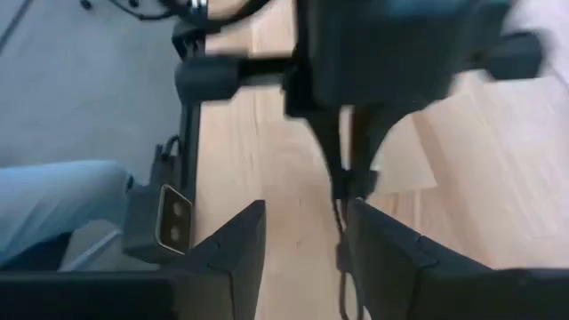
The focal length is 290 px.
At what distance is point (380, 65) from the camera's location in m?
0.09

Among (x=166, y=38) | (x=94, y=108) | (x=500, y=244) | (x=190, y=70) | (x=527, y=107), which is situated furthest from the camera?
(x=166, y=38)

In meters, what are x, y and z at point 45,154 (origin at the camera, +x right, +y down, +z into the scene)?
(-1.146, -0.037, 1.385)

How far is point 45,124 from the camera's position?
149.0 cm

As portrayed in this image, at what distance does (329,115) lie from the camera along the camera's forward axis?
0.487 ft

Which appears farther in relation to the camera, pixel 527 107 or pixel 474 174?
pixel 527 107

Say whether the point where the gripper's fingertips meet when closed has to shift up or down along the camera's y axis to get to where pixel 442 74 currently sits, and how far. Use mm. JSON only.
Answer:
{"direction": "up", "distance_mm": 46}

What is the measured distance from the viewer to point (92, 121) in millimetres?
1448

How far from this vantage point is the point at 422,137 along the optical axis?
0.799 ft

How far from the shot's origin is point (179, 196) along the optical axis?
8.32 inches

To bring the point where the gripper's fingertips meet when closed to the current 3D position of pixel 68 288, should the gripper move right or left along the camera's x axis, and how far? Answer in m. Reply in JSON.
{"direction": "left", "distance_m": 0.036}

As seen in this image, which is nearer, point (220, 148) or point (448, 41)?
point (448, 41)

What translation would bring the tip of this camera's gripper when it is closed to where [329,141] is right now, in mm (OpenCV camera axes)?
(16, -30, 56)

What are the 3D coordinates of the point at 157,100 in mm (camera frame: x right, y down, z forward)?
(-628, -307, 1452)

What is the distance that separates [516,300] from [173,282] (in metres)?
0.05

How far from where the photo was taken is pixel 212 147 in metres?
0.27

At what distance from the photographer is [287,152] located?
25.6 centimetres

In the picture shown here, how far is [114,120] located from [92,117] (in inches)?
5.30

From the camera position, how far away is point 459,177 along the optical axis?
0.729 feet

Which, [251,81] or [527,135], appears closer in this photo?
[251,81]

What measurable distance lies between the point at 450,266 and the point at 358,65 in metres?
0.06

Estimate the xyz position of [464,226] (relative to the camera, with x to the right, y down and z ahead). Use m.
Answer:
(0.130, 0.046, 0.204)

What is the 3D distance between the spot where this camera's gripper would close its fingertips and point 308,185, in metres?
0.13

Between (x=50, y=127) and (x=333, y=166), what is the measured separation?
1.79 meters

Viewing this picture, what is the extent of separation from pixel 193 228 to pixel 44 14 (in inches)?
104.93

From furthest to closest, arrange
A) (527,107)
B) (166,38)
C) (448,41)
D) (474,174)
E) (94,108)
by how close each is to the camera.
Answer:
1. (166,38)
2. (94,108)
3. (527,107)
4. (474,174)
5. (448,41)

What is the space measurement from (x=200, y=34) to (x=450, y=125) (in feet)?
0.96
